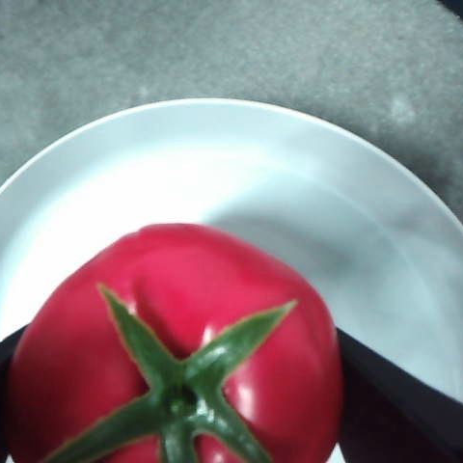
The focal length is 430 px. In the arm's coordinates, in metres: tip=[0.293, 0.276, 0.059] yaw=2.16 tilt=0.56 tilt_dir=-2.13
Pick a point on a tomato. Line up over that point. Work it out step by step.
Tomato: pixel (184, 284)
Where the gripper would land: (178, 334)
Offset right in the picture ~ 0.010 m
Offset up in the picture ~ 0.014 m
Picture right, in the arm's axes = (cos(yaw), sin(yaw)) = (cos(2.16), sin(2.16)) = (-0.556, 0.831)
Picture up, in the arm's axes = (-sin(yaw), cos(yaw)) = (-0.831, -0.556)
Move = offset right * picture right + offset up * picture up = 0.010 * (-0.556, 0.831) + 0.014 * (-0.831, -0.556) = (-0.017, 0.001) m
Target = tip + move = (0.293, 0.276) + (-0.017, 0.001) = (0.276, 0.277) m
Length of the move = sqrt((-0.017)**2 + 0.001**2) = 0.017 m
Lined up already (within 0.02 m)? 0.017 < 0.02, so yes
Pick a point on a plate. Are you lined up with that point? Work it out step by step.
Plate: pixel (268, 174)
Where the gripper would land: (178, 334)
Offset right in the picture ~ 0.025 m
Offset up in the picture ~ 0.050 m
Picture right, in the arm's axes = (cos(yaw), sin(yaw)) = (cos(2.16), sin(2.16)) = (-0.556, 0.831)
Picture up, in the arm's axes = (-sin(yaw), cos(yaw)) = (-0.831, -0.556)
Move = offset right * picture right + offset up * picture up = 0.025 * (-0.556, 0.831) + 0.050 * (-0.831, -0.556) = (-0.055, -0.007) m
Target = tip + move = (0.293, 0.276) + (-0.055, -0.007) = (0.238, 0.269) m
Length of the move = sqrt((-0.055)**2 + (-0.007)**2) = 0.055 m
Lined up (within 0.02 m)? 0.055 >= 0.02, so no
